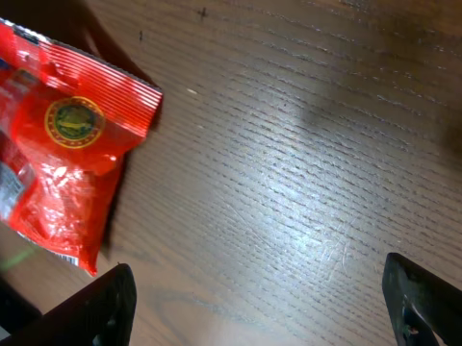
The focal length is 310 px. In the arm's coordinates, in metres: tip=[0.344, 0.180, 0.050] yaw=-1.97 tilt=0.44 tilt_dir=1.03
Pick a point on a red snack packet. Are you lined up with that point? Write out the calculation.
Red snack packet: pixel (71, 109)
Going straight down, the gripper lands at: (307, 202)
Offset right in the picture ≈ -0.129 m
Offset up in the picture ≈ 0.037 m
Picture right, in the arm's axes = (cos(yaw), sin(yaw)) = (cos(-1.97), sin(-1.97)) = (-0.389, -0.921)
Picture up, in the arm's axes = (-sin(yaw), cos(yaw)) = (0.921, -0.389)
Move = offset right * picture right + offset up * picture up = -0.129 * (-0.389, -0.921) + 0.037 * (0.921, -0.389) = (0.084, 0.104) m
New position = tip + move = (0.344, 0.180) + (0.084, 0.104) = (0.428, 0.284) m
Length of the move = sqrt(0.084^2 + 0.104^2) = 0.134 m
Lined up (within 0.02 m)? 0.134 >= 0.02, so no
